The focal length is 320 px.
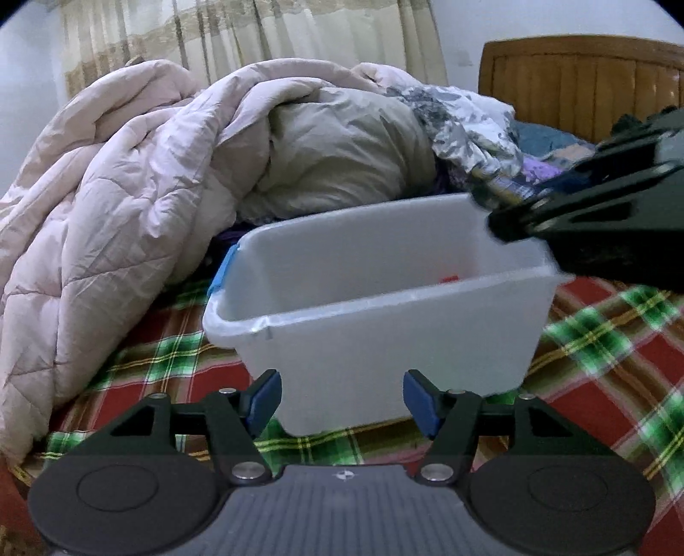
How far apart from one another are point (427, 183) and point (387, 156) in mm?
132

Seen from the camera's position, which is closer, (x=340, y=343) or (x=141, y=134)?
(x=340, y=343)

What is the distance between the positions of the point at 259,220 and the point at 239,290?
365 millimetres

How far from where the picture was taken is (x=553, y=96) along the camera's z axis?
873 mm

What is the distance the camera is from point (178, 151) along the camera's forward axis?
0.412 meters

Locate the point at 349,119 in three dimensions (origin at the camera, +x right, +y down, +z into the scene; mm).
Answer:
(12, -327, 499)

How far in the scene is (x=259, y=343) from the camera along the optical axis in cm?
18.9

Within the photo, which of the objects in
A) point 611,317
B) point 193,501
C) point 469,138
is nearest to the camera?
point 193,501

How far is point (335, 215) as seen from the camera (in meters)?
0.320

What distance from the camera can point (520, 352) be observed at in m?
0.232

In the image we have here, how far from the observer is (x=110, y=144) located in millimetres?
371

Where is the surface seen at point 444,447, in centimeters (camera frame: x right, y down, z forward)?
(2.5, 3.5, 6.9)

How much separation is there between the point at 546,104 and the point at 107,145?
147.8 centimetres

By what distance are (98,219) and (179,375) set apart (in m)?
0.243

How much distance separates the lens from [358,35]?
4.696 ft

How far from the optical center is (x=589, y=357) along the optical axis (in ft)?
0.845

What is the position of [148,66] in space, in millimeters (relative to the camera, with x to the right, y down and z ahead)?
(-406, -498, 431)

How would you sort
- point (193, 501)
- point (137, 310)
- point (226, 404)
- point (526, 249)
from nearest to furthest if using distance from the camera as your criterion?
point (193, 501)
point (226, 404)
point (526, 249)
point (137, 310)

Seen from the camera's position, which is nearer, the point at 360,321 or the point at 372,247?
the point at 360,321

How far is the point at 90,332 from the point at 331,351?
37.0 centimetres

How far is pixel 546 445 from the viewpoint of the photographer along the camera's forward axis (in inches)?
2.40

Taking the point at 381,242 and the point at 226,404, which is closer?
the point at 226,404

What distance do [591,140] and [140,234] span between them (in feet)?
4.468
